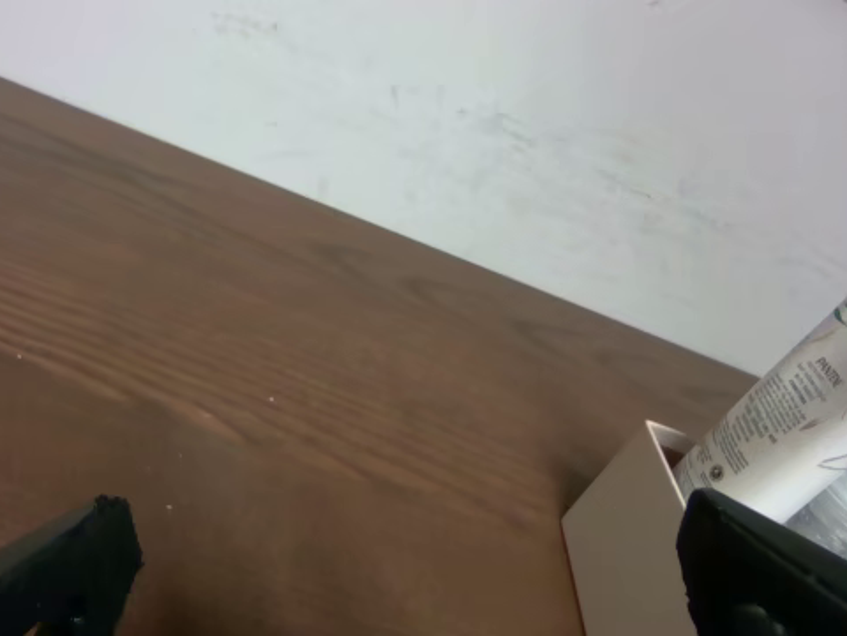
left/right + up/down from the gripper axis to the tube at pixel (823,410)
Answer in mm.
right by 175 millimeters / down by 63 millimeters
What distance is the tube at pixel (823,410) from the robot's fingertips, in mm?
222 millimeters
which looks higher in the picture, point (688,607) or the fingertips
the fingertips
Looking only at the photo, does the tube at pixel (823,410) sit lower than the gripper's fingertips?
no
